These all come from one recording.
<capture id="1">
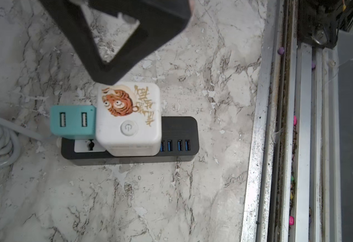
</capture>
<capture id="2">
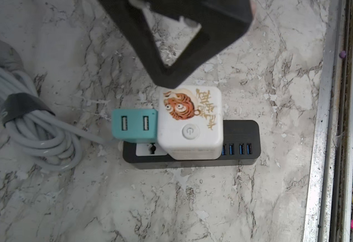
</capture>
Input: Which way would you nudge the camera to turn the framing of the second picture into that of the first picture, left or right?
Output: right
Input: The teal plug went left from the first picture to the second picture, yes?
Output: no
